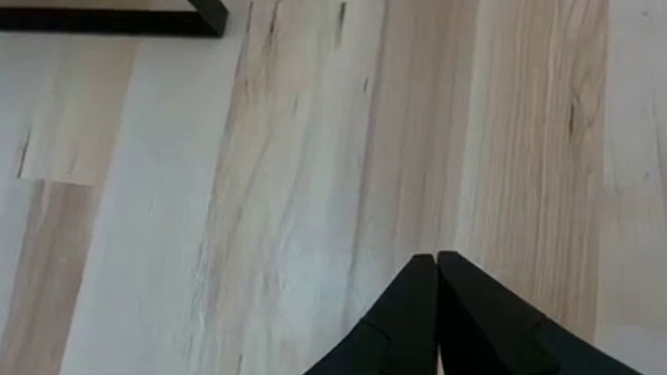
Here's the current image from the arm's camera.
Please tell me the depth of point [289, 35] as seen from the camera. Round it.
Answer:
0.20 m
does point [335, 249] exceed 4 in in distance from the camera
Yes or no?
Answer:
yes
